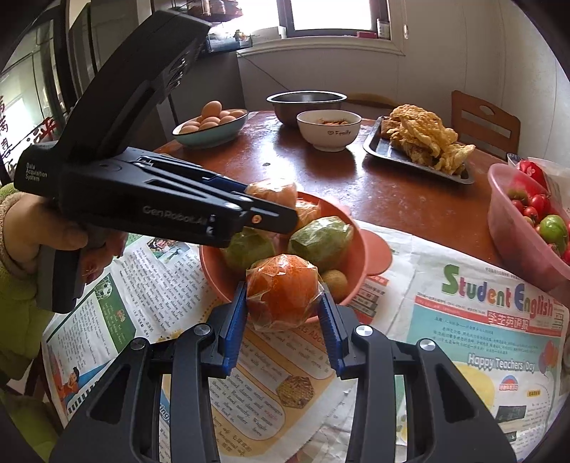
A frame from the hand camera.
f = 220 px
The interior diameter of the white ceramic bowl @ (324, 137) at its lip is 0.111 m.
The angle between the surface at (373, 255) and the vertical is 85 deg.
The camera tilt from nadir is 46 deg.
